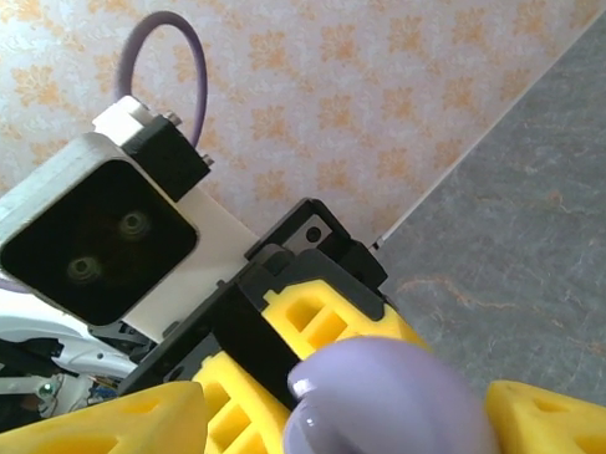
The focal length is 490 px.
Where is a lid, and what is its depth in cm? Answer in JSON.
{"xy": [400, 423], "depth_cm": 8.1}
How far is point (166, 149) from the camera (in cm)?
14.5
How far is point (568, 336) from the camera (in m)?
0.426
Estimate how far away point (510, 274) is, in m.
0.509
